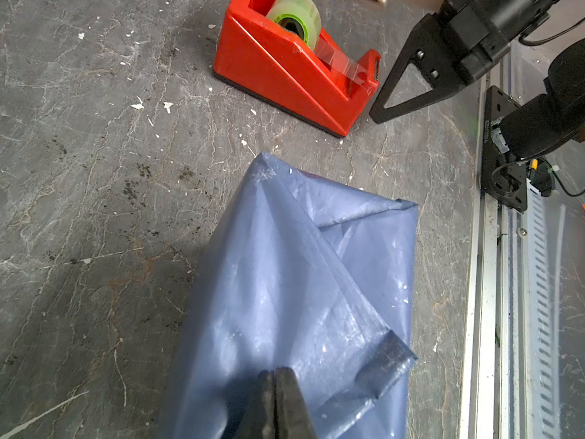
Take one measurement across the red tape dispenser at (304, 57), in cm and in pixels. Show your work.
Actual size ≈ 14.2 cm
Opposite edges: (224, 18), (374, 92)
Size in the image = √((374 − 224)² + (92 − 18)²) = 167 px
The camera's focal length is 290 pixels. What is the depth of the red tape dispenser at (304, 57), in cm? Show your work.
Distance from the camera = focal length × actual size / size in the image = 290 × 14.2 / 167 = 24.7 cm
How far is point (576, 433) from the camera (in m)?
0.303
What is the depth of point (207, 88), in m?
0.275
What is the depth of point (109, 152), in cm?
22.4
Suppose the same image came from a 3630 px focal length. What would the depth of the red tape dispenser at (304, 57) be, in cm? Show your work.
Distance from the camera = focal length × actual size / size in the image = 3630 × 14.2 / 167 = 308.7 cm
